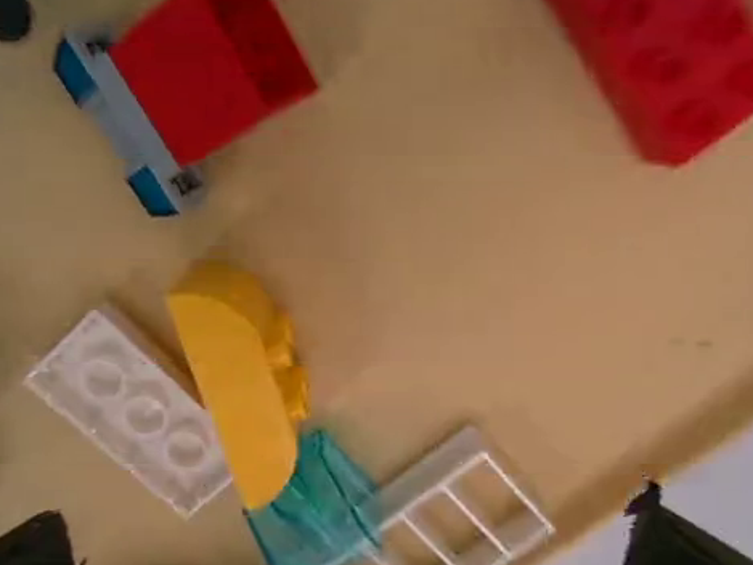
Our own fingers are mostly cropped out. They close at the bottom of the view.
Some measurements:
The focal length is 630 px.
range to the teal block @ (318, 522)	187 millimeters
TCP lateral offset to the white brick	Left by 63 millimeters
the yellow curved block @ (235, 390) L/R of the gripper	Left
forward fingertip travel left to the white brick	83 millimeters
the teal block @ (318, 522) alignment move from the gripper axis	Left by 9 millimeters and down by 65 millimeters
